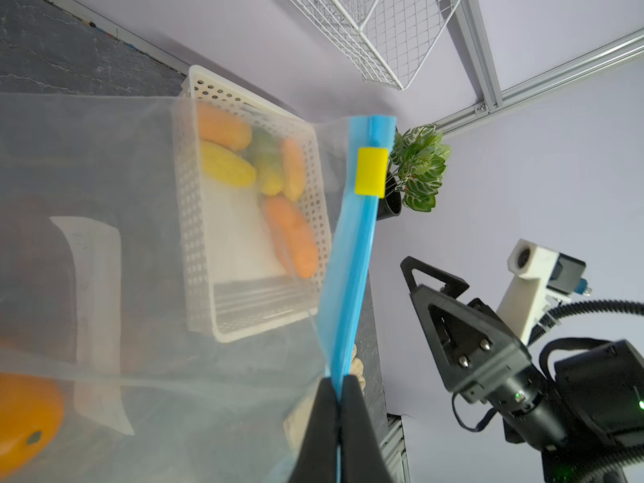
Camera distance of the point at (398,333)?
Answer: 76.4 cm
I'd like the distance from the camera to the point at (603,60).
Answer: 52.4 cm
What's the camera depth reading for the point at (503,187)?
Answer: 63.8 cm
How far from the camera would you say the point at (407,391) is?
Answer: 76.0 cm
